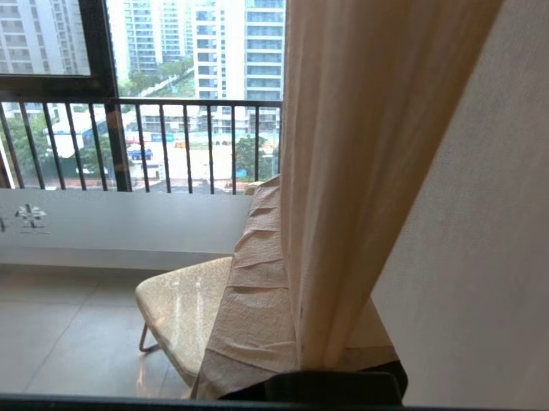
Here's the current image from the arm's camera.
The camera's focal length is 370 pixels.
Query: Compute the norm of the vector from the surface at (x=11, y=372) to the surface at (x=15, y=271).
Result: approximately 0.74 meters
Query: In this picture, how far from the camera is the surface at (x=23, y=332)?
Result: approximately 1.67 meters
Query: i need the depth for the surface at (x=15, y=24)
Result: approximately 1.60 meters
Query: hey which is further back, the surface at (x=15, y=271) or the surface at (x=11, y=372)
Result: the surface at (x=15, y=271)
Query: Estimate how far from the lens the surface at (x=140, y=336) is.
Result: approximately 1.64 meters
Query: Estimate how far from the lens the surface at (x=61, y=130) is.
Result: approximately 1.78 meters
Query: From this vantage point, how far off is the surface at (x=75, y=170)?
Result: approximately 1.87 meters
